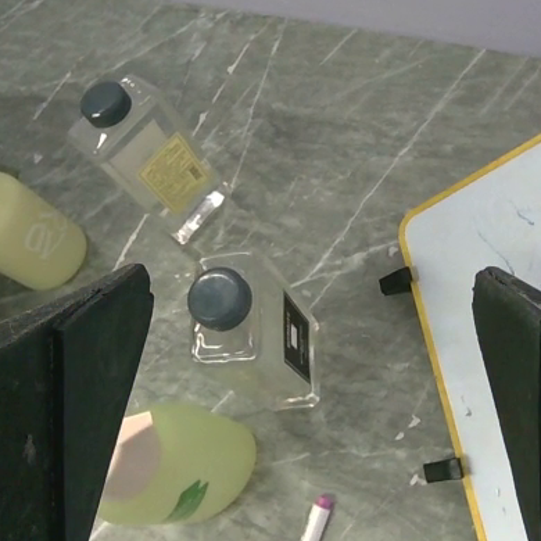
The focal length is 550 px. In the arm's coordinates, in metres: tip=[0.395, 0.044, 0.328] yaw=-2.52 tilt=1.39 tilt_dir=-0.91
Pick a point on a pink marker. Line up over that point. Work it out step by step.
Pink marker: at (319, 512)
Where the gripper would land: (409, 427)
Gap right in the picture: about -0.068 m
Gap up in the picture: about -0.059 m
Picture right, in the arm's axes = (cos(yaw), sin(yaw)) = (cos(-2.52), sin(-2.52)) = (-0.813, -0.582)
Picture up, in the arm's axes = (-sin(yaw), cos(yaw)) = (0.582, -0.813)
Move = gap right * picture right + gap up * picture up = -0.068 * (-0.813, -0.582) + (-0.059) * (0.582, -0.813) = (0.021, 0.088) m
New position = tip + move = (0.395, 0.044) + (0.021, 0.088) = (0.416, 0.132) m
Distance to move = sqrt(0.021^2 + 0.088^2) = 0.090 m
Lined up already (within 0.02 m)? 0.090 >= 0.02, so no
